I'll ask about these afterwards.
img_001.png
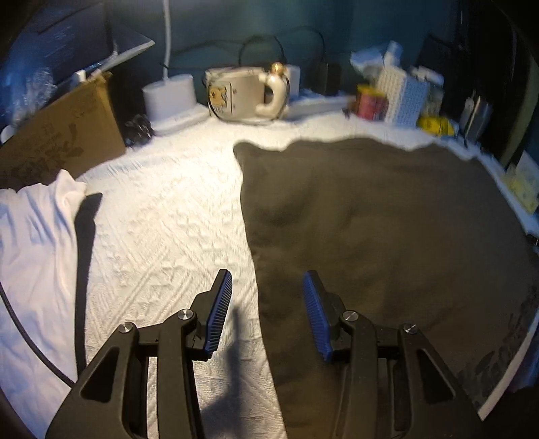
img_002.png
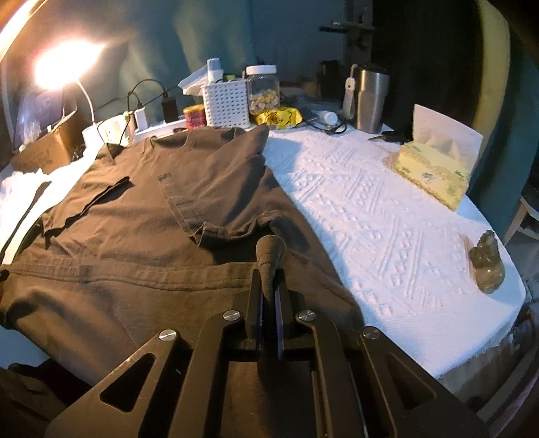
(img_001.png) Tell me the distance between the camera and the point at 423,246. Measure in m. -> 0.13m
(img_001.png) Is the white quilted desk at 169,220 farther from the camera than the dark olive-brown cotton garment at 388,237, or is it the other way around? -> The white quilted desk
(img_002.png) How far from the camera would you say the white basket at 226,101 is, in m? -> 0.39m
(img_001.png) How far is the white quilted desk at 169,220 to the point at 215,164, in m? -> 0.08m
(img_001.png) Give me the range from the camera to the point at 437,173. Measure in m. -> 0.18m
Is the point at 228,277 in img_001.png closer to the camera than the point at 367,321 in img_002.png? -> Yes
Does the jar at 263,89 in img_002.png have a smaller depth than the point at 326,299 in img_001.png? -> No
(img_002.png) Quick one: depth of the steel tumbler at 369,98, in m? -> 0.36m
